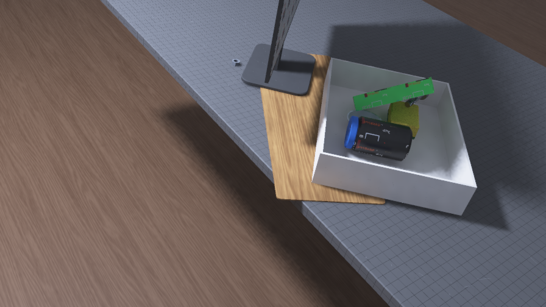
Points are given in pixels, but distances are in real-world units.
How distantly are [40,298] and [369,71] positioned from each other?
1150 millimetres

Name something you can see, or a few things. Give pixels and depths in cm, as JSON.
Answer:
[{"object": "monitor", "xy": [287, 66], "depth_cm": 132.7}, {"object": "box", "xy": [393, 94], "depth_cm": 111.2}, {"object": "sponge", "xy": [404, 116], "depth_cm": 117.6}, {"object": "jar", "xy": [378, 137], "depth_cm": 104.3}]

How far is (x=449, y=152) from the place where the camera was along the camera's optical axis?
1127 millimetres

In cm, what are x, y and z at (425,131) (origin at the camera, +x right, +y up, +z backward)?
(36.1, 5.1, -120.2)

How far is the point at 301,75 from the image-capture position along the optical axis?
1.301 meters

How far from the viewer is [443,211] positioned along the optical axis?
3.255 ft

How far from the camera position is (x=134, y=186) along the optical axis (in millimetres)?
1926

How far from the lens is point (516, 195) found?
107.7 centimetres

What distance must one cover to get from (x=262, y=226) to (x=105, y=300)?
23.88 inches

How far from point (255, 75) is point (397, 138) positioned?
0.405 m

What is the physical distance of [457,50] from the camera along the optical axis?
1.621 metres

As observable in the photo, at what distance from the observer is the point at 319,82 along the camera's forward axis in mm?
1310

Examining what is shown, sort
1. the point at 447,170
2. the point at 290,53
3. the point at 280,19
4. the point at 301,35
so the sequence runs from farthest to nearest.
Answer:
the point at 301,35
the point at 290,53
the point at 447,170
the point at 280,19

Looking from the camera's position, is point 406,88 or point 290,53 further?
point 290,53

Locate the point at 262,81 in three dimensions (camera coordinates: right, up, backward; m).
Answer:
(-0.026, 0.176, -1.245)

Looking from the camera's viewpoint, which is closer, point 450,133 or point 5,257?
point 450,133

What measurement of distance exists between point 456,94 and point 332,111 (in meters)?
0.409

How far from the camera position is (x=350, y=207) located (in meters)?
0.962
